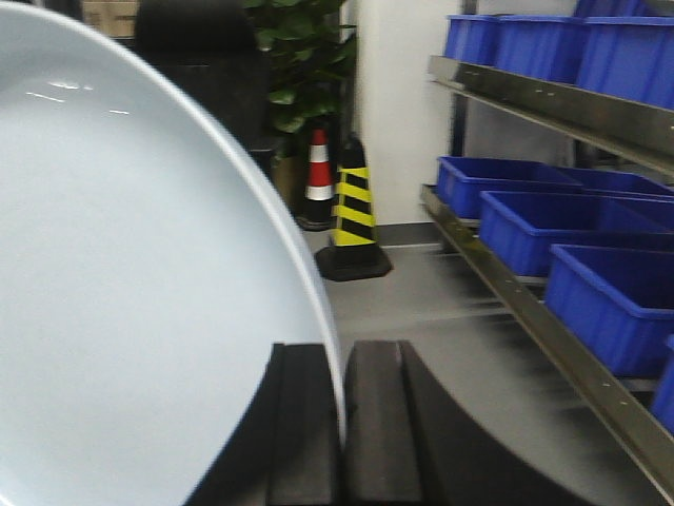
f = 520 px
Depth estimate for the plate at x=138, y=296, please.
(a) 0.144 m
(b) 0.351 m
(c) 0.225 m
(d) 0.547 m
a
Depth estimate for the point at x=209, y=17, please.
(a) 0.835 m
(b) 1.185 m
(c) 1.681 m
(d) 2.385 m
c
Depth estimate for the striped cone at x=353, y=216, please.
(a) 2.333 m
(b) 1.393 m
a
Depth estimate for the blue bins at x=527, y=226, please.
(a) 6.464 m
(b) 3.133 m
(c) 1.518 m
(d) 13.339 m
c
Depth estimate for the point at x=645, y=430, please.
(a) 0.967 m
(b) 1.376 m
a
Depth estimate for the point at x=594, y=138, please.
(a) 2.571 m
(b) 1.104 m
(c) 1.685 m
b
